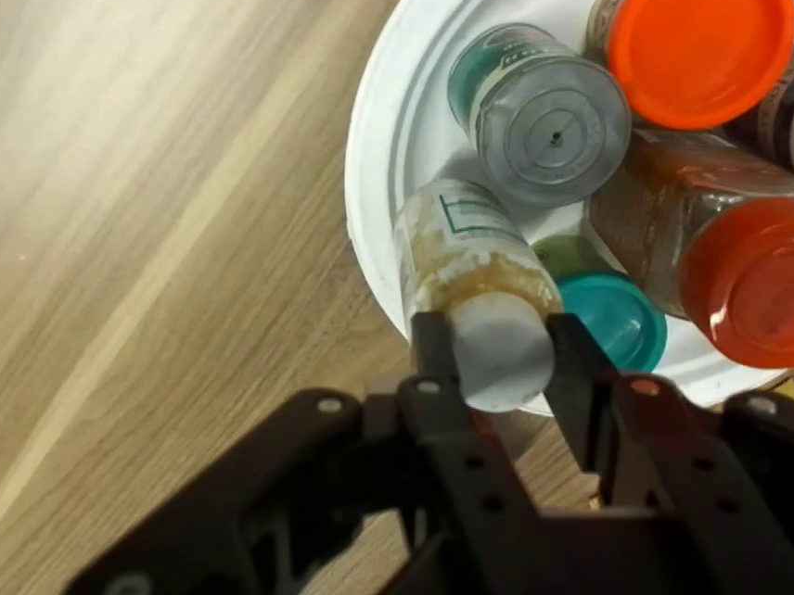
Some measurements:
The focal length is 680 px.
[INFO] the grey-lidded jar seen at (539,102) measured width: 42 mm
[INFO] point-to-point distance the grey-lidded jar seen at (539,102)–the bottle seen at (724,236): 60 mm
